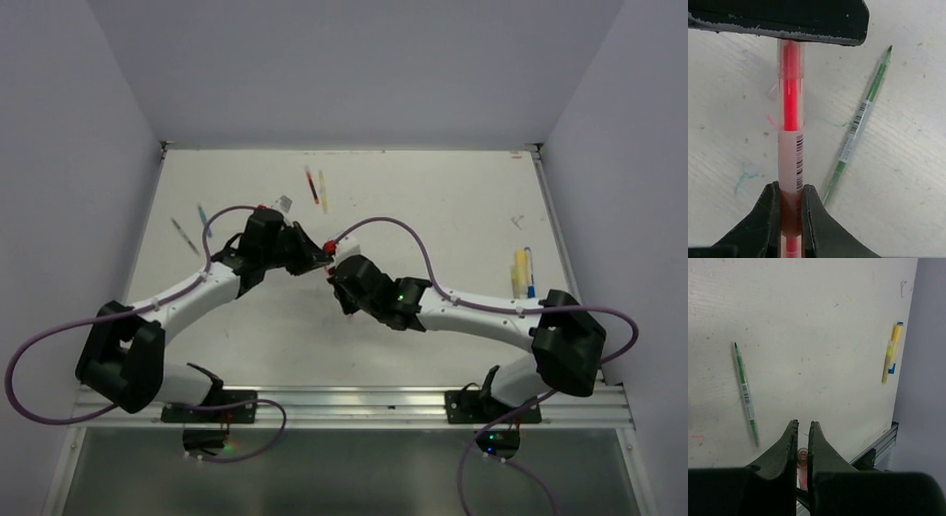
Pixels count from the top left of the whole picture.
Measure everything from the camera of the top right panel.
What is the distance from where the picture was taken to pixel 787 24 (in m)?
0.100

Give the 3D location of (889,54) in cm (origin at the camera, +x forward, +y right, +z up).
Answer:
(25.2, 5.3, 5.5)

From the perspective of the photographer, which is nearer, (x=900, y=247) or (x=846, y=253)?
(x=846, y=253)

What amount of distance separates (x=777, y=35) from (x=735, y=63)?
0.168 meters

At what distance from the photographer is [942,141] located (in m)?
0.251

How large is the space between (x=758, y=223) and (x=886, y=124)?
17.0 centimetres

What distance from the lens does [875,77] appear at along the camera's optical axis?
0.254 meters

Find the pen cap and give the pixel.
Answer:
(790, 67)

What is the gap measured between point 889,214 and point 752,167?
0.354 ft

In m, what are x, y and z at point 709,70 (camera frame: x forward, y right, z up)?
(0.257, -0.084, 0.045)

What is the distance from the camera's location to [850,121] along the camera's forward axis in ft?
0.829

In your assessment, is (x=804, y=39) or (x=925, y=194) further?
(x=925, y=194)

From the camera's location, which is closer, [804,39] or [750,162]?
[804,39]

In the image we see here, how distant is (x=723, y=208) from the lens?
0.819ft

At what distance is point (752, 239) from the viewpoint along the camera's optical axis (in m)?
0.087

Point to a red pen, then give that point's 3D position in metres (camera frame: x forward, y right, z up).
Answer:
(790, 105), at (0.126, -0.010, 0.009)

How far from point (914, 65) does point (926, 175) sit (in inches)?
3.24

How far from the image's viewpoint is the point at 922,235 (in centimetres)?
24.6

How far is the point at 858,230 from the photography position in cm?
24.7

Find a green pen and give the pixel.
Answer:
(859, 126)
